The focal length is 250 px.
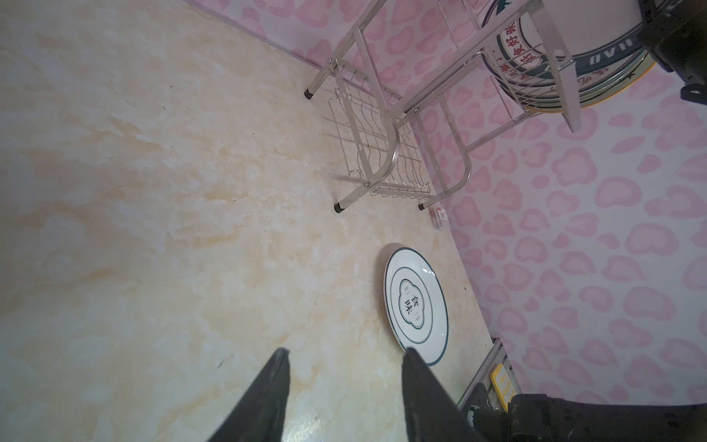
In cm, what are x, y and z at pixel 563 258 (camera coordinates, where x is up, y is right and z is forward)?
(-8.9, 55.5, 62.2)

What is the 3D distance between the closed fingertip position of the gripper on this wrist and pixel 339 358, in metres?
0.27

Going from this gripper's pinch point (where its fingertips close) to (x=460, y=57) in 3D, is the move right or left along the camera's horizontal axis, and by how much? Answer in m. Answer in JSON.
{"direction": "right", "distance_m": 0.134}

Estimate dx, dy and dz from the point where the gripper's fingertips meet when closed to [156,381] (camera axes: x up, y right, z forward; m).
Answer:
(-0.077, -0.160, 0.117)

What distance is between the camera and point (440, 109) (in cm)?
81.5

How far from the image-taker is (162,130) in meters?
0.28

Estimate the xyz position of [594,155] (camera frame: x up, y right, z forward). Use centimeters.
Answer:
(14.3, 58.6, 57.7)

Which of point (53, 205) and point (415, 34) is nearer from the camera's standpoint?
point (53, 205)

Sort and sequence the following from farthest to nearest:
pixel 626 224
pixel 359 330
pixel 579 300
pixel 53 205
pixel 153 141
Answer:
pixel 579 300 → pixel 626 224 → pixel 359 330 → pixel 153 141 → pixel 53 205

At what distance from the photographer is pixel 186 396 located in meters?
0.22

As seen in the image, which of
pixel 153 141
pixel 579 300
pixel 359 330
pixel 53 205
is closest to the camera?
pixel 53 205

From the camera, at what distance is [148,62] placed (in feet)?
0.99

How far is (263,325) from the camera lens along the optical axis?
286 millimetres

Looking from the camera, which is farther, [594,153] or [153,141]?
[594,153]

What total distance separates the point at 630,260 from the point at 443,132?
53.9 cm

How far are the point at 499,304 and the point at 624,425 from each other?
1.373 ft

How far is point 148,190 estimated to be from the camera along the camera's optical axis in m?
0.26

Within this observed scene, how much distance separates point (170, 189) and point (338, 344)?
27.4cm

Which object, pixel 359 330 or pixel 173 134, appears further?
pixel 359 330

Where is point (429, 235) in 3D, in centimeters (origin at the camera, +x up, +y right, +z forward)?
(-3.5, 22.1, 64.2)

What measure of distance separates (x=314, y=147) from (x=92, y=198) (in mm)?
307

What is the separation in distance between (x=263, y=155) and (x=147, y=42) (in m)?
0.18

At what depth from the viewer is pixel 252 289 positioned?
0.955 feet

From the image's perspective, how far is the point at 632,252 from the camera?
54.4 centimetres

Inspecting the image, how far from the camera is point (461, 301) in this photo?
636 mm

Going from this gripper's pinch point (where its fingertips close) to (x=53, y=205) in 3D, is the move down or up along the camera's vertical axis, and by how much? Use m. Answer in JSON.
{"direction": "up", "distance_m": 0.063}

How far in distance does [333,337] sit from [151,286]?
8.67 inches
